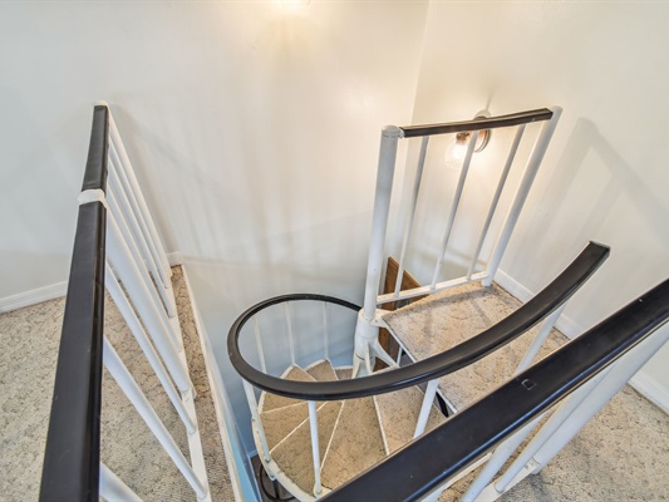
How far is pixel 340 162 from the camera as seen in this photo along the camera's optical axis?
2157 millimetres

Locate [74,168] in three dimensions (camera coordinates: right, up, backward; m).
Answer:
(-1.27, 0.40, -1.50)

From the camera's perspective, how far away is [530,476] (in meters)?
1.13

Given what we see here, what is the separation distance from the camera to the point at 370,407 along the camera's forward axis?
2165 millimetres

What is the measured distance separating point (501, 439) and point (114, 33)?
6.25 feet

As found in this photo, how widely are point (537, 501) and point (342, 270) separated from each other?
1887 millimetres

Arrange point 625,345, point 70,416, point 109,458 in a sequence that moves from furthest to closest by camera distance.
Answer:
point 109,458 → point 625,345 → point 70,416

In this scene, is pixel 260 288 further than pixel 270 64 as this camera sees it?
Yes

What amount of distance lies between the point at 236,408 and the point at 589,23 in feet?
12.3

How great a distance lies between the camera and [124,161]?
53.4 inches

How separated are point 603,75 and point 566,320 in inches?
45.4

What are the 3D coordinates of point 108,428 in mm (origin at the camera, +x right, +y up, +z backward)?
(-785, -616, -1070)

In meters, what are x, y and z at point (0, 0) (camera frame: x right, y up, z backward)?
(-1.24, 0.93, -1.14)

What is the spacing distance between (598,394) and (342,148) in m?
1.80

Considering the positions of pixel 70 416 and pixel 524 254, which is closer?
pixel 70 416

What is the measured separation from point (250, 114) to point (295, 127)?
0.28 metres

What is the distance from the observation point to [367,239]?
2.62 m

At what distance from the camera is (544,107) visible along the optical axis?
4.96 feet

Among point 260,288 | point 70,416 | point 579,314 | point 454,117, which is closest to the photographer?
point 70,416

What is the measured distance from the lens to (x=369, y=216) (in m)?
2.49

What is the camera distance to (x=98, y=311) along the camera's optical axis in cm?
48

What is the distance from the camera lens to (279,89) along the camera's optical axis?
176 centimetres

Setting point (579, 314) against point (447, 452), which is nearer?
point (447, 452)
